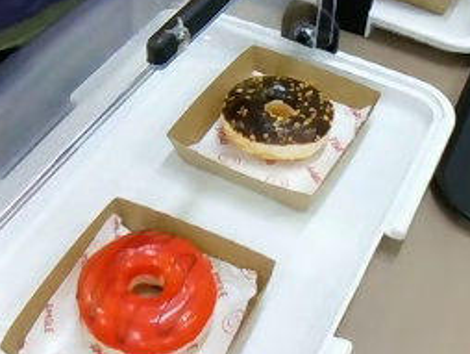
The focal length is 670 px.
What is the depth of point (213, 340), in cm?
43.0
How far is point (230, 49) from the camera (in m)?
0.632
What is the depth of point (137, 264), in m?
0.429
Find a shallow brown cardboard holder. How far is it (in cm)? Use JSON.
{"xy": [252, 60], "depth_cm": 60.1}
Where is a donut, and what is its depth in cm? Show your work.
Position in the image: (145, 286)
Edges: (80, 275), (212, 312)
Apparent size = √((212 - 80)² + (312 - 275)²) = 137 px
Actual size ≈ 9.0 cm
Distance from the camera = focal length · actual size / apparent size = 670 · 9.0 / 137 = 44.0 cm
